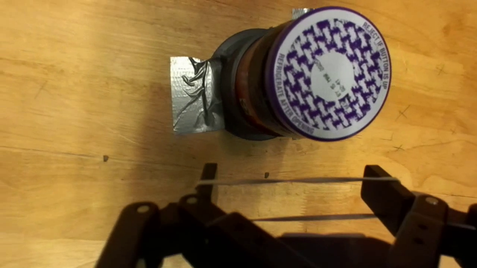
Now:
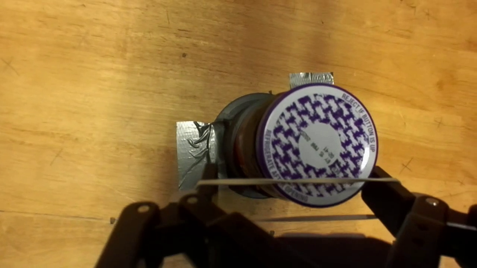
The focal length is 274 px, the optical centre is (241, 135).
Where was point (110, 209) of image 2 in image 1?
[103, 146]
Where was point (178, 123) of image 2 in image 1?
[172, 58]
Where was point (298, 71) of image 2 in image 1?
[301, 6]
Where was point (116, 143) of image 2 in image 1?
[106, 77]
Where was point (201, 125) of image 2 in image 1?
[197, 61]
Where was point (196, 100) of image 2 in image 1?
[192, 34]
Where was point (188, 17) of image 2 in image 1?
out of view
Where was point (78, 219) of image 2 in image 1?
[69, 156]
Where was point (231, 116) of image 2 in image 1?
[230, 52]
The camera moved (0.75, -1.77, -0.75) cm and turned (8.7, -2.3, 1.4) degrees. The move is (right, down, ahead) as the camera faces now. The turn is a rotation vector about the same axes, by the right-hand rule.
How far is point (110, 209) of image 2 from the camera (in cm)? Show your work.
In image 1: (103, 146)
Lens distortion: small
Corrected for the turn = (103, 146) rotated by (-8.7, 2.3, -1.4) degrees = (115, 191)
Shift in y = 191 − 209 = -18 px
Pixels from centre = 191 − 135 = 56 px
Depth = (focal length × move down − pixels from centre × move ahead) ÷ shift = (274 × (-1.77) − 56 × (-0.75)) ÷ (-18) = (-484.98 − (-42)) ÷ (-18) = -442.98 ÷ (-18) = 24.6 cm
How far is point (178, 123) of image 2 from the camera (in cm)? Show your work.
In image 1: (172, 58)
Lens distortion: small
Corrected for the turn = (172, 58) rotated by (-8.7, 2.3, -1.4) degrees = (184, 103)
Shift in y = 103 − 123 = -20 px
Pixels from centre = 103 − 135 = -32 px
Depth = (focal length × move down − pixels from centre × move ahead) ÷ shift = (274 × (-1.77) − (-32) × (-0.75)) ÷ (-20) = (-484.98 − 24) ÷ (-20) = -508.98 ÷ (-20) = 25.4 cm
